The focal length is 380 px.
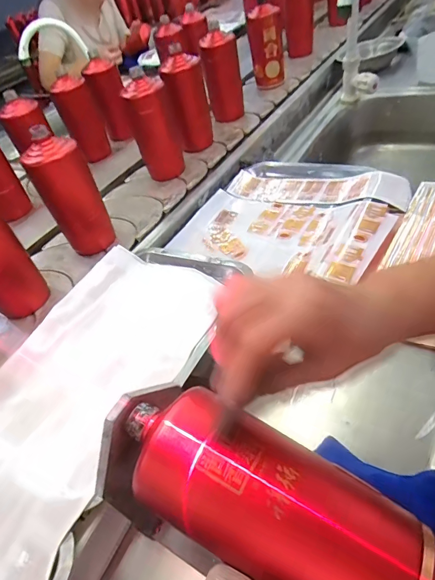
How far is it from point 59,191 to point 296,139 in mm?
604

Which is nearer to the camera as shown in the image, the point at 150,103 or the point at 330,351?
the point at 330,351

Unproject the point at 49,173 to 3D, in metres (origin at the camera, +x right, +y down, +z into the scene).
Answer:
(-0.238, -0.165, 0.539)

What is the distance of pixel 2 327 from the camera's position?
55.1 centimetres

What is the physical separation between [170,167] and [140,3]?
1.518m

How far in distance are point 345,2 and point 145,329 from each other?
597mm

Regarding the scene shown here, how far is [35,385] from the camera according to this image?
1.353 feet

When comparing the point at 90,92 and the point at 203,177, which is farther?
the point at 90,92

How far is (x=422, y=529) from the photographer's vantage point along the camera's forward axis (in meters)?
0.218

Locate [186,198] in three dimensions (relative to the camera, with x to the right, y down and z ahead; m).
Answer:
(-0.056, -0.164, 0.687)

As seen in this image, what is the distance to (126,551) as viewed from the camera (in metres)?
0.326

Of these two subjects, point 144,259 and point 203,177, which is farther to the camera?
point 203,177

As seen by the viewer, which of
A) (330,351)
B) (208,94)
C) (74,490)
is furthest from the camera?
(208,94)

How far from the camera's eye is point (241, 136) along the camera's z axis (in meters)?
0.822

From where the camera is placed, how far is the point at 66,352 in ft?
1.441

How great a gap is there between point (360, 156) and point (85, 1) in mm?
1136

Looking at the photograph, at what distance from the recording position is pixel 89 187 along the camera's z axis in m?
0.580

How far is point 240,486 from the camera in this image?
214mm

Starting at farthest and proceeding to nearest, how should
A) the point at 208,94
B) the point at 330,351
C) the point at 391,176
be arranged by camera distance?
the point at 208,94
the point at 391,176
the point at 330,351

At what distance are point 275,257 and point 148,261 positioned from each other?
0.180 metres

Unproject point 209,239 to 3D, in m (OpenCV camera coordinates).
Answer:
(-0.013, -0.082, 0.613)

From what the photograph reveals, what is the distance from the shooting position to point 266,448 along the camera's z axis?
0.775 ft

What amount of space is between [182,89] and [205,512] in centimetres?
72.5
